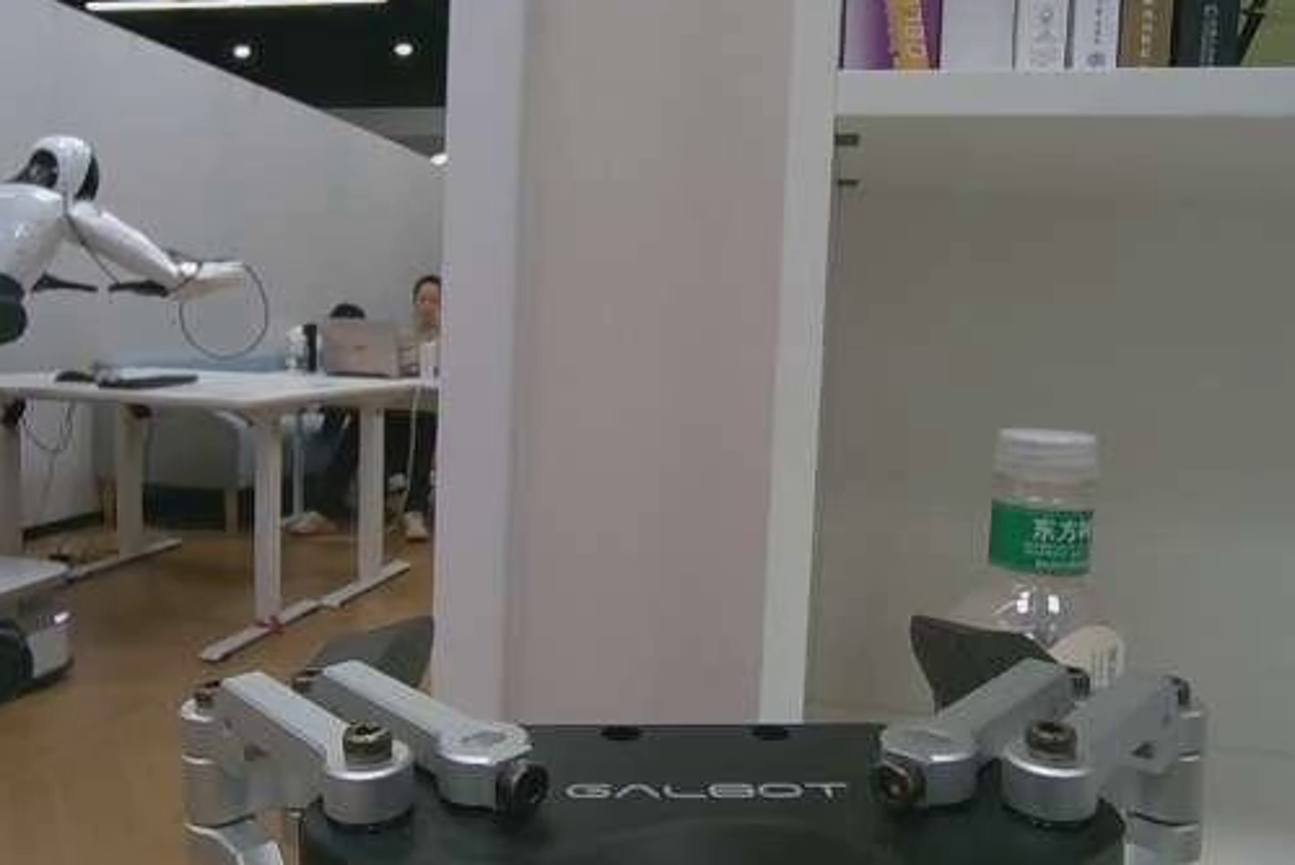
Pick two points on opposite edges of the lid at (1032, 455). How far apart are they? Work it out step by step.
Real span ≈ 4.0 cm
Edges: (995, 455), (1096, 455)
Span in the image = 1096 - 995 = 101 px
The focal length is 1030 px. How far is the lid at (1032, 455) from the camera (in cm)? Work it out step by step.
Distance from the camera = focal length × real span / span in the image = 1030 × 4.0 / 101 = 40.8 cm
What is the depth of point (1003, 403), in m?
0.624
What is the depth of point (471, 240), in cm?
69.4
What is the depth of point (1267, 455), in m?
0.595
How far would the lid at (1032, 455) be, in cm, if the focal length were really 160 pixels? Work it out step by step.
Distance from the camera = focal length × real span / span in the image = 160 × 4.0 / 101 = 6.3 cm
